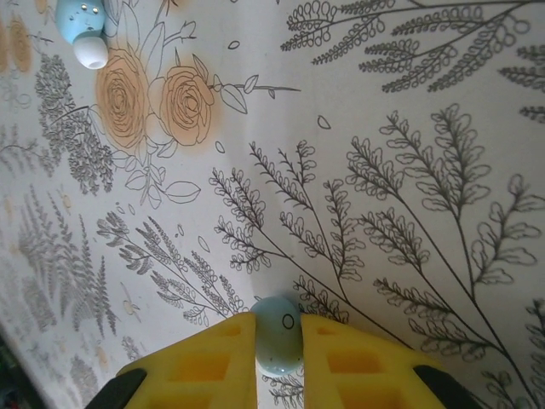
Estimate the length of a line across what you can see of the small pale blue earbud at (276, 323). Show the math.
True size: about 2.2 cm
Endpoints: (273, 296), (283, 375)
Apparent size = sqrt((283 - 273)^2 + (375 - 296)^2) = 80 px
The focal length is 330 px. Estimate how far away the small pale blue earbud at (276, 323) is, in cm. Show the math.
Depth = focal length * true size / apparent size = 330 * 2.2 / 80 = 9.1 cm
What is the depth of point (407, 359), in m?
0.065
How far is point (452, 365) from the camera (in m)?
0.075
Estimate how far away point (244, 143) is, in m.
0.099
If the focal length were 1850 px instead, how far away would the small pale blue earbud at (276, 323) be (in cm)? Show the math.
Depth = focal length * true size / apparent size = 1850 * 2.2 / 80 = 50.9 cm
